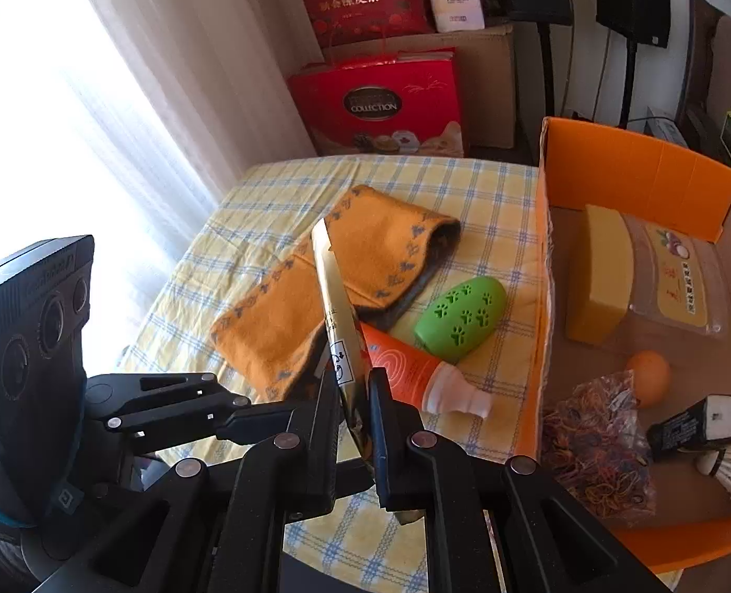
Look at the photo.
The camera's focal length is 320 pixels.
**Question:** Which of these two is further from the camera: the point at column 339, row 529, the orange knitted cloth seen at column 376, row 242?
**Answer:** the orange knitted cloth seen at column 376, row 242

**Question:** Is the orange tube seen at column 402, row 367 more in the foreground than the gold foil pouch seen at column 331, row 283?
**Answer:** no

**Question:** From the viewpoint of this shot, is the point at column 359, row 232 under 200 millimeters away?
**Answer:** no

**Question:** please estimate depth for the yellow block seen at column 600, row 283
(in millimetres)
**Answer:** approximately 151 millimeters

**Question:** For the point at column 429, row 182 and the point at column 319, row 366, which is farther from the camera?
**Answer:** the point at column 429, row 182

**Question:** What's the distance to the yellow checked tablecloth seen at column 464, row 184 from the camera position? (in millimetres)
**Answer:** approximately 309 millimeters

